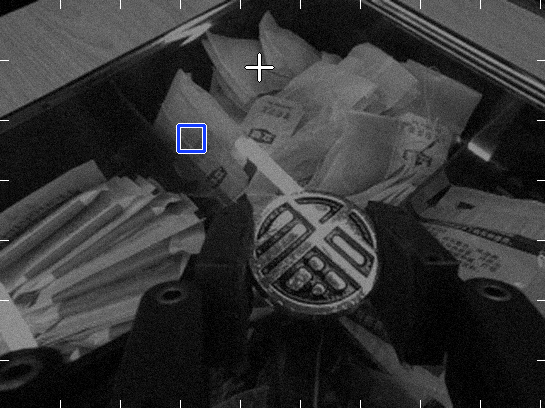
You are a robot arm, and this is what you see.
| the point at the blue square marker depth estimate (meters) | 0.163 |
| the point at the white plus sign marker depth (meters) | 0.181 |
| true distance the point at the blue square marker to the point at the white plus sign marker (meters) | 0.052 |
